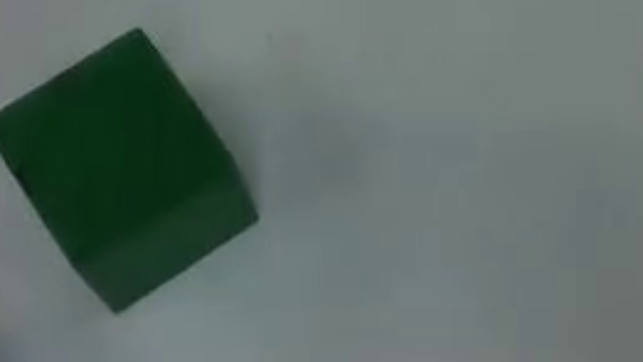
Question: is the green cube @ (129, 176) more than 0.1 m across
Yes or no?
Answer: No

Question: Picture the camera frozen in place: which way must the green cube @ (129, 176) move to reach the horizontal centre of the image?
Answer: right

